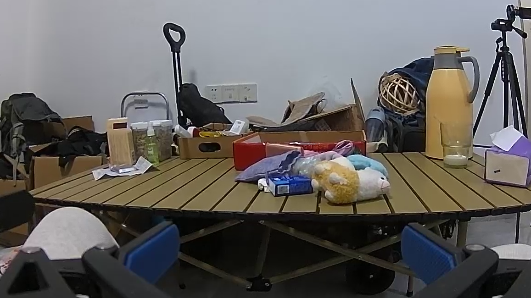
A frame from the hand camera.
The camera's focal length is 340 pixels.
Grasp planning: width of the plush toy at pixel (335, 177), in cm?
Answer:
Approx. 12.3 cm
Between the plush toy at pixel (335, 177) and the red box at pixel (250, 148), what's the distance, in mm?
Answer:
Approx. 340 mm
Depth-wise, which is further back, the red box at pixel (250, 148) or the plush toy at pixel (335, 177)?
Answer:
The red box
